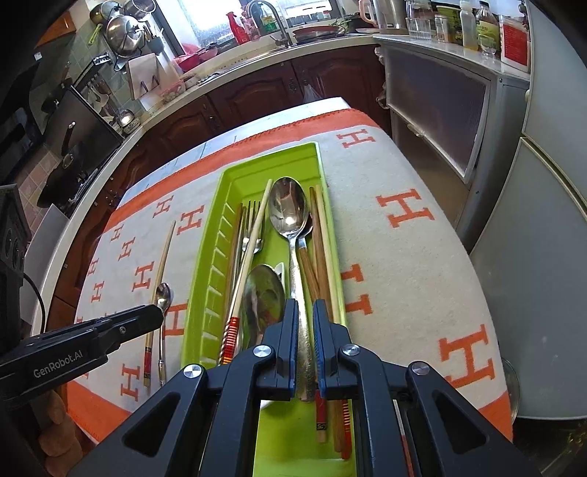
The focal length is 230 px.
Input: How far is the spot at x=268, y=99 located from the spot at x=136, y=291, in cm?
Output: 87.0 cm
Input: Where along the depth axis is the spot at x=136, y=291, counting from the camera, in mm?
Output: 254 mm
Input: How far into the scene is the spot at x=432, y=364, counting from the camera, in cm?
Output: 12.6 cm
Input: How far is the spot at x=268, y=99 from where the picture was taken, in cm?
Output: 77.5 cm
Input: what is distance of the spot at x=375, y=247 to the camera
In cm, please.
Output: 19.0 cm
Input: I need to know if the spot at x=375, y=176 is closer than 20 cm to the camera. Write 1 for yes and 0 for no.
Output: 0
